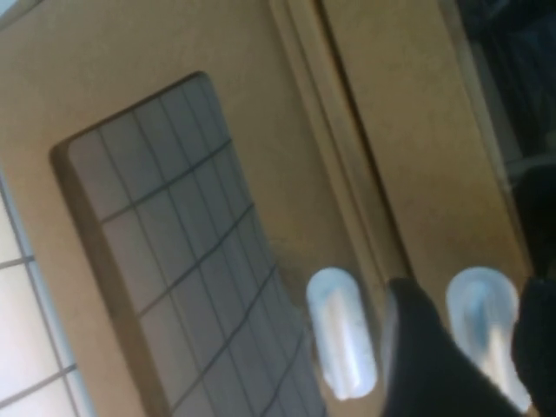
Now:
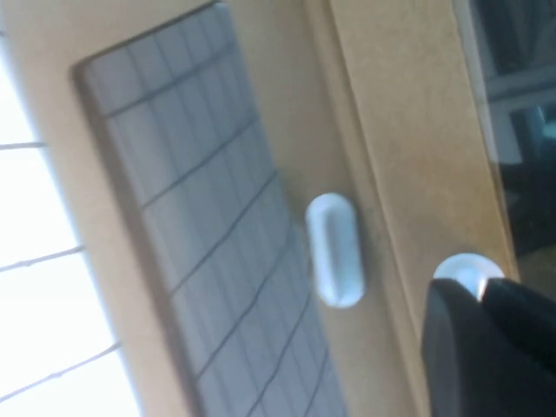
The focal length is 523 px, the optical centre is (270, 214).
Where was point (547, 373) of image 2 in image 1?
on the gripper
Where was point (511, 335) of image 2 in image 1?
on the gripper
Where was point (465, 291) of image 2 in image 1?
on the gripper
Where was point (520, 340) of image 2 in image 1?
on the gripper
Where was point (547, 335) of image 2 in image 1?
on the gripper
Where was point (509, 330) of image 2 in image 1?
on the gripper
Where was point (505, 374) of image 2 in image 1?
on the gripper
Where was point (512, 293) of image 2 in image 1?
on the gripper
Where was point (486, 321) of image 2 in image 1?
on the gripper
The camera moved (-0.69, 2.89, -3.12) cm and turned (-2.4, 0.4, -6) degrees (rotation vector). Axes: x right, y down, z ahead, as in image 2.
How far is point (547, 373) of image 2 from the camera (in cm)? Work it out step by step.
Match in image 1: it moves with the camera, so can't triangulate
Depth ≈ 7.1 cm
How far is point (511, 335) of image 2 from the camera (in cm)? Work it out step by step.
Match in image 1: it moves with the camera, so can't triangulate
Depth ≈ 9.1 cm
